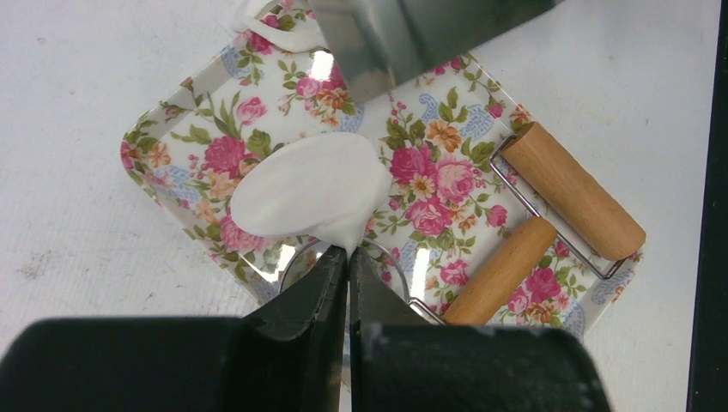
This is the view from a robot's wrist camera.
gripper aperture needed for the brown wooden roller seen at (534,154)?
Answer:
3.1 cm
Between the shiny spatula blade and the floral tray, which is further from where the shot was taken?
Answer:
The floral tray
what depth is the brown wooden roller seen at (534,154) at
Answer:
23.7 cm
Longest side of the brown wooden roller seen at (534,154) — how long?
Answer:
10.7 cm
